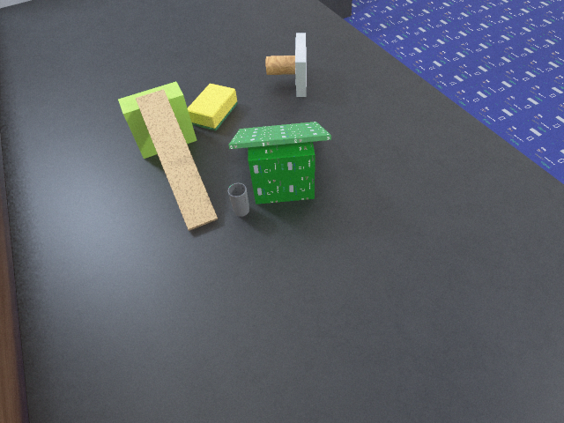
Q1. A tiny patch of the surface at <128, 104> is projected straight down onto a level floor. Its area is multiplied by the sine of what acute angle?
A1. 90°.

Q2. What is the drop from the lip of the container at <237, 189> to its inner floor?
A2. 0.05 meters.

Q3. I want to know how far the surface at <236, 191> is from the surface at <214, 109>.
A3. 0.23 meters.

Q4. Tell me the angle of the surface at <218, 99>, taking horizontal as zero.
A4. 0°.

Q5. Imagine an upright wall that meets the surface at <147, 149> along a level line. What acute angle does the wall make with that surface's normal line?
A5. 90°.

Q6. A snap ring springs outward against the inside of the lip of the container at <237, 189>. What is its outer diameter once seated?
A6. 0.03 meters.

